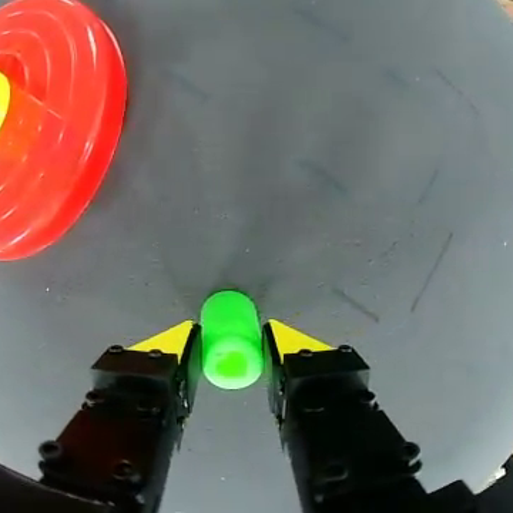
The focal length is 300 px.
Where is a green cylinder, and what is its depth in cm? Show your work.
Pixel: (230, 325)
Opposite edges: (202, 341), (261, 338)
Apparent size = √((261 - 202)² + (341 - 338)²) = 59 px
Actual size ≈ 2.1 cm
Depth = focal length · actual size / apparent size = 300 · 2.1 / 59 = 10.7 cm
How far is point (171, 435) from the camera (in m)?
0.067
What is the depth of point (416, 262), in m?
0.163
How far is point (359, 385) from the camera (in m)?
0.072
